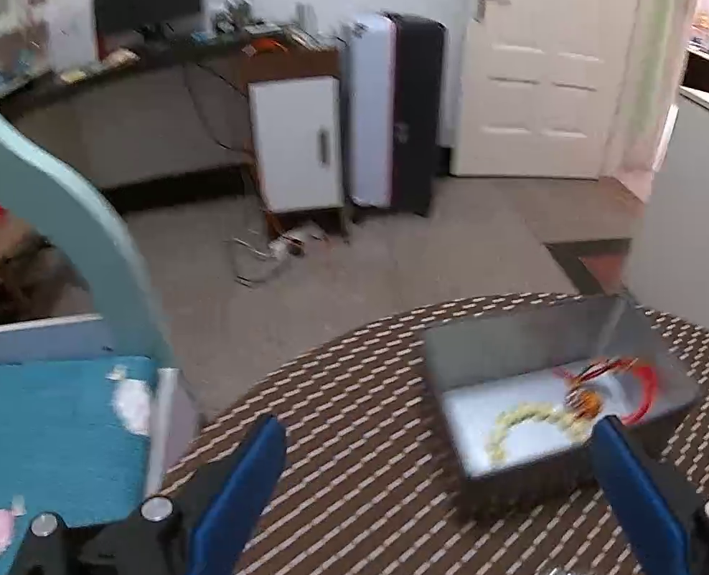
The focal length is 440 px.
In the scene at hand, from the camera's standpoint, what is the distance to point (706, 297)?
0.902 metres

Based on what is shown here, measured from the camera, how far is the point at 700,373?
266 mm

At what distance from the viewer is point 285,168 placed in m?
1.464

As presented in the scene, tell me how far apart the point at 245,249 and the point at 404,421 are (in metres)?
1.515

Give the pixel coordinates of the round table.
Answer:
[324,528]

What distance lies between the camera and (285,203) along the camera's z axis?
5.096ft

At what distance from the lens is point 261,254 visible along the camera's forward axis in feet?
5.453

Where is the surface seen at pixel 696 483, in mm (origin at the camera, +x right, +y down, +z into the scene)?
(215, 129, 200)

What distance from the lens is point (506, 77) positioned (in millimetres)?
1766

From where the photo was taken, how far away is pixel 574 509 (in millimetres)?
208

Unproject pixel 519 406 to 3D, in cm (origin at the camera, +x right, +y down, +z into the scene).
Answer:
(10.5, 7.8, 26.5)

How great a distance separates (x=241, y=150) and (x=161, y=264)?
0.698 m

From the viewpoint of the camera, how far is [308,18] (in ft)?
5.360

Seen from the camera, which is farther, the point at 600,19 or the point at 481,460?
the point at 600,19

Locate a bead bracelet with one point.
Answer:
[528,424]

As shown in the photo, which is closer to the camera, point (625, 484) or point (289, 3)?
point (625, 484)

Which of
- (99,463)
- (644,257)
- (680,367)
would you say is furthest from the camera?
(644,257)

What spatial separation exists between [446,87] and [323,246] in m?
0.973

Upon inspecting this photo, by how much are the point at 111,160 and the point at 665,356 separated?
239.8 cm
